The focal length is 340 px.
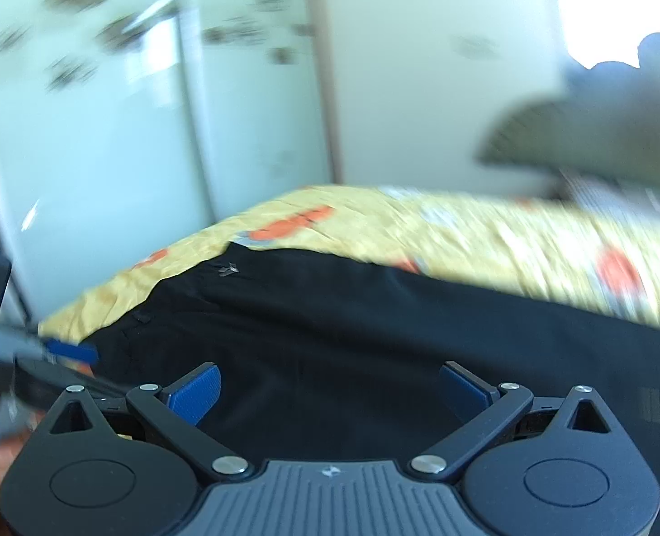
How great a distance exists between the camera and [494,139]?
4.134 feet

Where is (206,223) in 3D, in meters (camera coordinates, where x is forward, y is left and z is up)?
(1.133, 0.432, 0.160)

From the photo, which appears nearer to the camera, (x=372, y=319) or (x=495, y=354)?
(x=495, y=354)

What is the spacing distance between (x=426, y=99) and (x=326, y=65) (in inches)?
21.15

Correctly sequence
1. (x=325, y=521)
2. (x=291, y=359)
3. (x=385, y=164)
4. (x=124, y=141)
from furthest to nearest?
1. (x=385, y=164)
2. (x=124, y=141)
3. (x=291, y=359)
4. (x=325, y=521)

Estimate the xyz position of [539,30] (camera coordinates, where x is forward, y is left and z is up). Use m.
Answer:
(0.953, -0.876, 1.020)

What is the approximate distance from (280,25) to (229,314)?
143.9 centimetres

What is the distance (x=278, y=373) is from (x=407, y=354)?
10.4cm

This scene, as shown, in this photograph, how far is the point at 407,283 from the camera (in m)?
0.34

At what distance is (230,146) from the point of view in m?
1.13

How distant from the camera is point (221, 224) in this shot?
26.61 inches

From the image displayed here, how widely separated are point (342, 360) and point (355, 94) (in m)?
1.59

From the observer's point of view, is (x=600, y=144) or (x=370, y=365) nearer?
(x=370, y=365)

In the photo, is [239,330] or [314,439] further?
[239,330]

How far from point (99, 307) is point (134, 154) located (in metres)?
0.65

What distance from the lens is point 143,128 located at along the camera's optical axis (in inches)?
34.02

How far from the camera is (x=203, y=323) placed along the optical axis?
1.096ft

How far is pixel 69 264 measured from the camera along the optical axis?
2.381ft

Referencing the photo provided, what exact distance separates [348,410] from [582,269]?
14.01 inches

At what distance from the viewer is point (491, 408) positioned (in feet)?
0.24

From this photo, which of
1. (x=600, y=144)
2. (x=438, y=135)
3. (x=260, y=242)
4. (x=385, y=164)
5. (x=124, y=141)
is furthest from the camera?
(x=385, y=164)

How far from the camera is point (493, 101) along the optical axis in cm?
121.3

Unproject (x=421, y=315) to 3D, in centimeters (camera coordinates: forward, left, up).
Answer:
(28.9, -8.0, -4.1)
